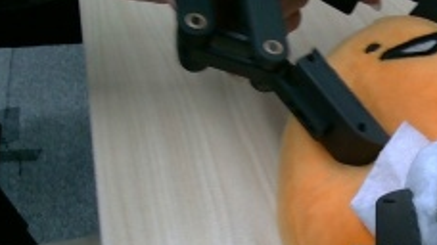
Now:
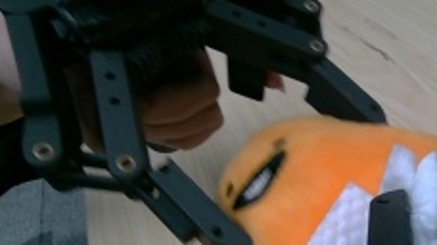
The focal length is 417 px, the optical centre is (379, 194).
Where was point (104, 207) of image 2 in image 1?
[104, 92]
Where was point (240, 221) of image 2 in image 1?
moved
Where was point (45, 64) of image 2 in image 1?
out of view
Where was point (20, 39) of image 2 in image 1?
out of view
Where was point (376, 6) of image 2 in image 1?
out of view
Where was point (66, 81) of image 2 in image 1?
out of view
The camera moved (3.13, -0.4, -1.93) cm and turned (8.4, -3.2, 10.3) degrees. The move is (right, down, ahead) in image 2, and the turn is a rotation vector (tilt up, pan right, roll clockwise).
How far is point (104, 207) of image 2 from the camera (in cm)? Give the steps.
Match in image 1: (104, 92)
Lens distortion: small
Corrected for the turn = (104, 92) rotated by (-8.4, 3.2, -10.3) degrees = (133, 203)
Parallax in x = 133 − 104 = 29 px
Pixels from centre = 133 − 379 = -246 px
Depth = (focal length × move right − pixels from centre × move ahead) / parallax = (417 × 3.13 − (-246) × (-1.93)) / 29 = (1305.21 − 474.78) / 29 = 830.43 / 29 = 28.6 cm
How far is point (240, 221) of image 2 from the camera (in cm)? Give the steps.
Match in image 1: it moved, so can't triangulate
Depth ≈ 14.1 cm
